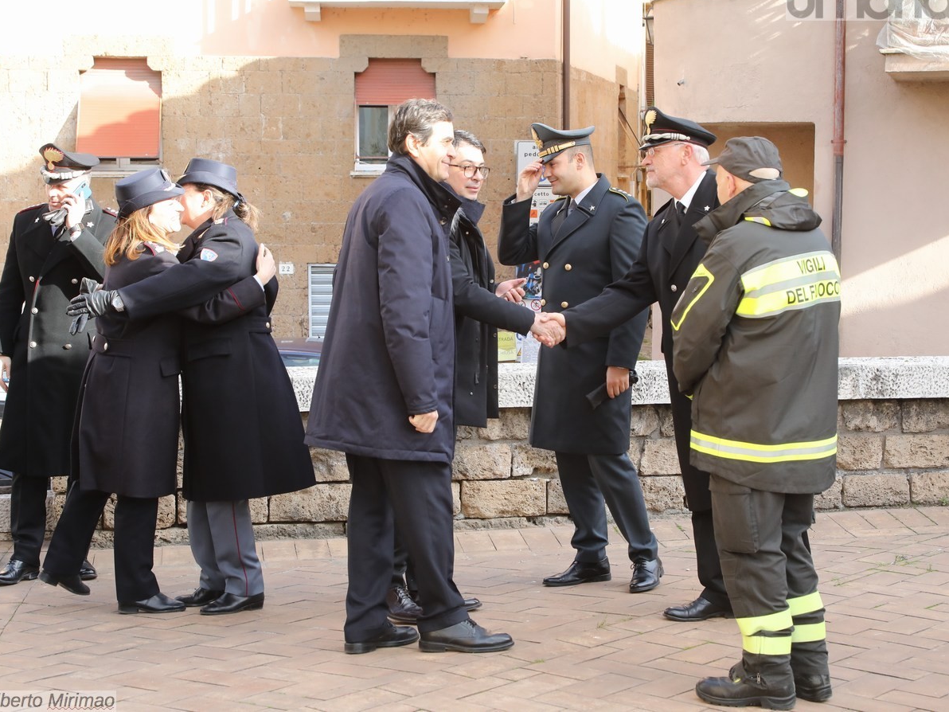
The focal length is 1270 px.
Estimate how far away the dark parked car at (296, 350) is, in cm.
1041.4
